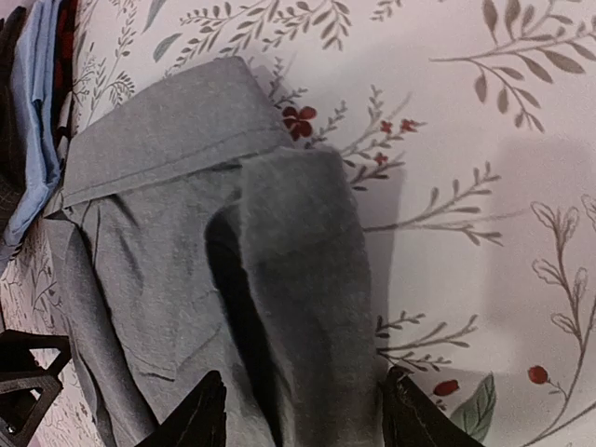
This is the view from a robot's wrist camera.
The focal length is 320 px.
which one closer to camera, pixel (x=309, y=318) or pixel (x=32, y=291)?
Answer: pixel (x=309, y=318)
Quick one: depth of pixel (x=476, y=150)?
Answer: roughly 0.081 meters
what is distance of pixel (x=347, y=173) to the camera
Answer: roughly 0.099 meters
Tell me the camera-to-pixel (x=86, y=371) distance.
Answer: roughly 0.174 meters
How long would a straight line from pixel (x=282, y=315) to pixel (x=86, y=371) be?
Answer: roughly 0.191 meters
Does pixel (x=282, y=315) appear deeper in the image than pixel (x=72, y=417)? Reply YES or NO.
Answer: NO
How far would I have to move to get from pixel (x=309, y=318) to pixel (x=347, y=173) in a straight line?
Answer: roughly 0.046 meters
